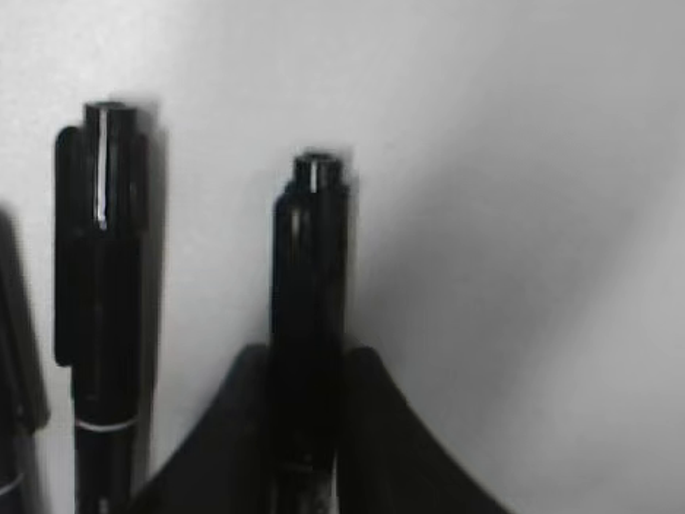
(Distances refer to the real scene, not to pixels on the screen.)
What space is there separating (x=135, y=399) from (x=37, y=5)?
57mm

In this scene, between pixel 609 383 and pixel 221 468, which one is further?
pixel 609 383

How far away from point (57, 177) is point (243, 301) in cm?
3.1

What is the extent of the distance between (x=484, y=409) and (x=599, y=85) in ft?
0.165

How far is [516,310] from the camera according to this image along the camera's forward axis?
0.106 meters

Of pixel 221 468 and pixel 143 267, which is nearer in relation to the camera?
pixel 221 468

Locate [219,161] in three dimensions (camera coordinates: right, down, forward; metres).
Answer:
(-0.017, -0.013, 0.097)

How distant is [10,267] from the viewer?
10.4cm

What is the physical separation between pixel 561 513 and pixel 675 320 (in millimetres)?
37

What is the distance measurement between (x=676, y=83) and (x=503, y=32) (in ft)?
0.079

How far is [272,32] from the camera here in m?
0.092

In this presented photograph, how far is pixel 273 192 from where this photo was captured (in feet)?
0.332

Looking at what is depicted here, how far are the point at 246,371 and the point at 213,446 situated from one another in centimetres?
2.0

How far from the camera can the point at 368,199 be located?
0.102 m

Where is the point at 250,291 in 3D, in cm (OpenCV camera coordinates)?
(-1.4, 0.5, 10.6)

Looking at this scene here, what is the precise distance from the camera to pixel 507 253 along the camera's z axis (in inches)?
4.07

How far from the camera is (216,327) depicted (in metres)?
0.106

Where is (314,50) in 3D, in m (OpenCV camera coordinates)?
(-0.004, -0.027, 0.093)

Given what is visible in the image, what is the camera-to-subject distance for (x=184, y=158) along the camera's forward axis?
9.7 cm

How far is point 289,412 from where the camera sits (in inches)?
4.30
